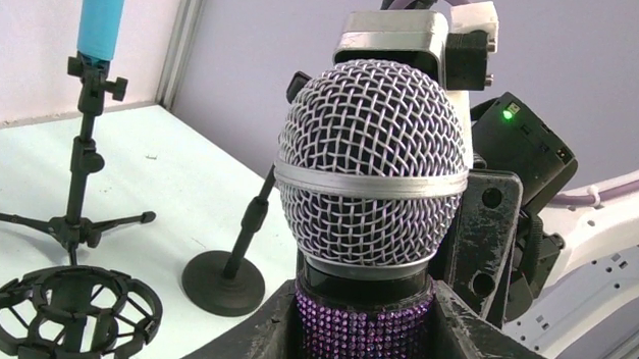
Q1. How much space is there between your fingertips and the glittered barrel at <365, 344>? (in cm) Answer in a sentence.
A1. Measured from the fingertips, the glittered barrel at <365, 344> is 3.8cm away.

